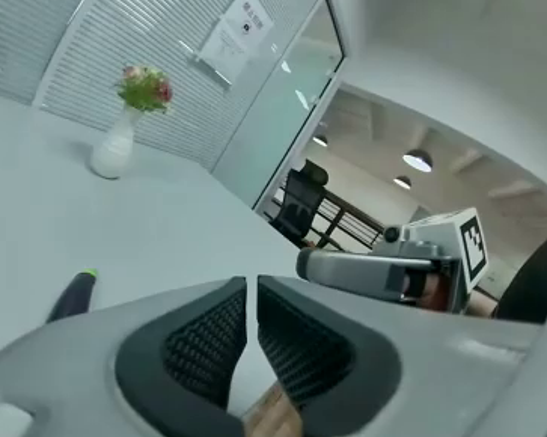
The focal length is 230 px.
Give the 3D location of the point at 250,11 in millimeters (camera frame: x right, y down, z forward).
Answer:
(-112, -1137, 926)

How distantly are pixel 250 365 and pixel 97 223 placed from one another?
0.376m

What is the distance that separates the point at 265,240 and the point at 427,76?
8.190ft

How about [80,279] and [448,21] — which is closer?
[80,279]

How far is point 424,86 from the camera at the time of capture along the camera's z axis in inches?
74.25

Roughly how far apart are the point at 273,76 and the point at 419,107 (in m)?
1.568

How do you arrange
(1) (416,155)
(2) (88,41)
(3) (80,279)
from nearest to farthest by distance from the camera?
1. (3) (80,279)
2. (2) (88,41)
3. (1) (416,155)

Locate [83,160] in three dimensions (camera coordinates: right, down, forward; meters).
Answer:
(-0.536, -0.139, 0.506)

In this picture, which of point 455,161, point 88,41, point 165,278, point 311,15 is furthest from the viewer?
point 455,161

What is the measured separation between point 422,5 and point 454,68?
108.3cm

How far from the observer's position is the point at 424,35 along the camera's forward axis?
1.850 m

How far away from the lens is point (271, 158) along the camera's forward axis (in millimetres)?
2154

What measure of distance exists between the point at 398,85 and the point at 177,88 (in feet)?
7.388

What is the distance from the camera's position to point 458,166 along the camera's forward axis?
4.652 meters

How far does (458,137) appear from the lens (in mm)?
1844

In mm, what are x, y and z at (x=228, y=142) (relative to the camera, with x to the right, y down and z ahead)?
(-318, -529, 1507)

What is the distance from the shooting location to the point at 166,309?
82mm

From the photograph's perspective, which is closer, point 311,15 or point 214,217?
point 214,217

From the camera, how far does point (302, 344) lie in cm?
8.9

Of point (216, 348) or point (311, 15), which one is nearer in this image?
point (216, 348)

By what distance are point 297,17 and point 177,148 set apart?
1262 mm

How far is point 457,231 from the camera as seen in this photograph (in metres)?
0.180

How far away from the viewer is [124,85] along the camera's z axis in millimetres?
411
